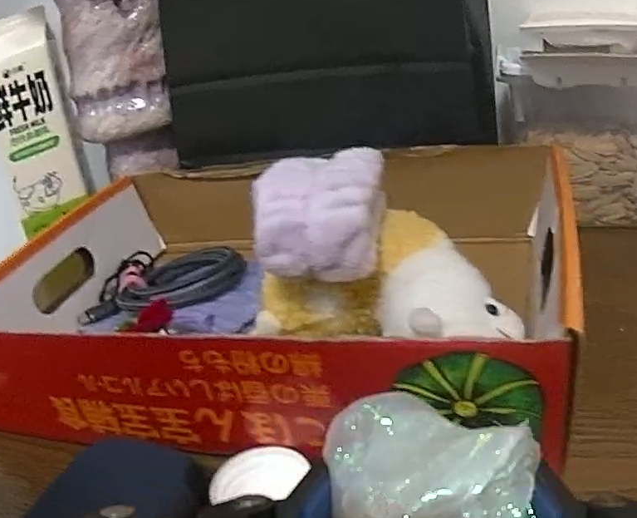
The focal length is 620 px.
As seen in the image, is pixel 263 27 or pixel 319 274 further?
pixel 263 27

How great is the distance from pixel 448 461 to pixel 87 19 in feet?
1.614

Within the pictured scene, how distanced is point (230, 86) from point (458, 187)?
20.3 cm

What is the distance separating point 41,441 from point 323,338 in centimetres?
19.2

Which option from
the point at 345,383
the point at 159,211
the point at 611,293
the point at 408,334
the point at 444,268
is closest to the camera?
the point at 345,383

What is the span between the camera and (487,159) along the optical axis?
1.272ft

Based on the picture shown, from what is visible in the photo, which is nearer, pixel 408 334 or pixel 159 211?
pixel 408 334

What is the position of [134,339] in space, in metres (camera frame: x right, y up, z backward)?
(-0.073, -0.030, -0.236)

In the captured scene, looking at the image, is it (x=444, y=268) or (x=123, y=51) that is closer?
(x=444, y=268)

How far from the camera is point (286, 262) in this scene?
10.87 inches

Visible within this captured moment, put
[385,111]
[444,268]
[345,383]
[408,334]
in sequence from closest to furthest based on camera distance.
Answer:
[345,383], [408,334], [444,268], [385,111]

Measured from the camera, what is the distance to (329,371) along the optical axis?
0.705ft

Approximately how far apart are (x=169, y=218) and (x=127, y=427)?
0.246 metres

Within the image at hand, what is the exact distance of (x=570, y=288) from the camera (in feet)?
0.682

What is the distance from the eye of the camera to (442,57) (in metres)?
0.400

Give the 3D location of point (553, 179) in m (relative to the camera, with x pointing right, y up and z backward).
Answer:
(0.131, 0.047, -0.331)

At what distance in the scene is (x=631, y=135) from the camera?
1.239ft

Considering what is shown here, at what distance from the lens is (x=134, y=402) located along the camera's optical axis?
25.7 cm

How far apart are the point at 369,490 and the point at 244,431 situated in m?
0.138

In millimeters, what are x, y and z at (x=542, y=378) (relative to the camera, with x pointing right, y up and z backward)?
(73, -39, -191)

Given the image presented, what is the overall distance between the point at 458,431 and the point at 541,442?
3.74 inches

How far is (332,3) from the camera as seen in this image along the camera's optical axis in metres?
0.421

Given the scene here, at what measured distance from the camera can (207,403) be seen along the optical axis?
0.243 m
